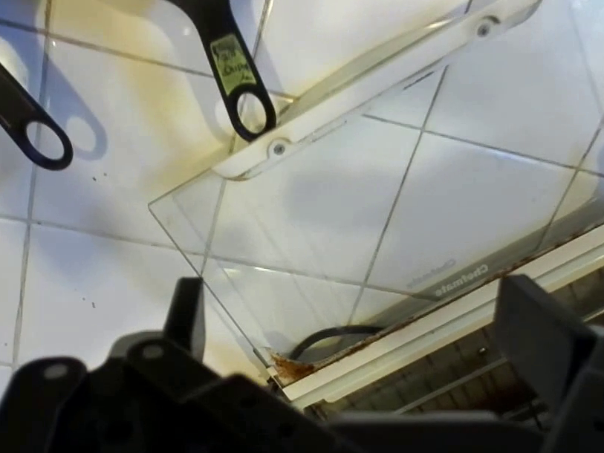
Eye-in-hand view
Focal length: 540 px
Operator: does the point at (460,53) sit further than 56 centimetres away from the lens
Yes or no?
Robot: no
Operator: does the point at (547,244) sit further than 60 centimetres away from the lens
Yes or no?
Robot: no
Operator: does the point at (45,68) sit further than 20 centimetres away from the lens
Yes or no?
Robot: yes
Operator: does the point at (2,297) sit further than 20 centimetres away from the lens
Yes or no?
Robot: yes
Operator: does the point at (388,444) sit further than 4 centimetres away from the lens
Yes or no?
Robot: yes
